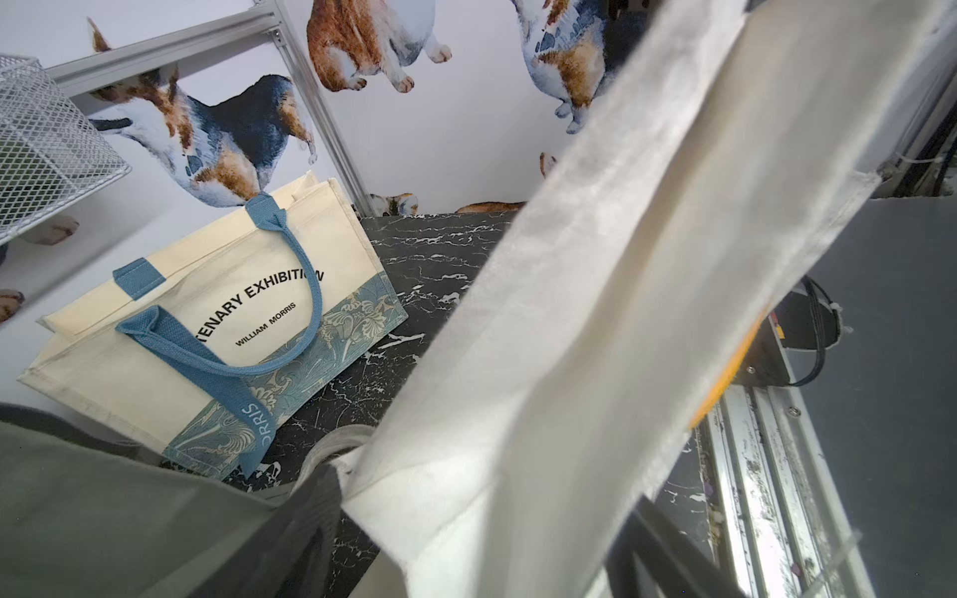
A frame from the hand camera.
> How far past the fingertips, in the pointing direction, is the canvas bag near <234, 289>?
Along where the gripper points, the separation between its tips and the canvas bag near <234, 289> is 28.6 centimeters.
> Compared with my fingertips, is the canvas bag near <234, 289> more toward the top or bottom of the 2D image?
The canvas bag near <234, 289> is nearer the top of the 2D image than the fingertips.
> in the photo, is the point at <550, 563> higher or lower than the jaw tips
In the photo, the point at <550, 563> appears lower than the jaw tips.
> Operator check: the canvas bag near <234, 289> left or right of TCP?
The lateral correction needed for the canvas bag near <234, 289> is to the left.
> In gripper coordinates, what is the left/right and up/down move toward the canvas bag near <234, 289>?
To line the gripper up with the canvas bag near <234, 289> in its own frame, it should move 27.1 centimeters to the left and 8.6 centimeters down.
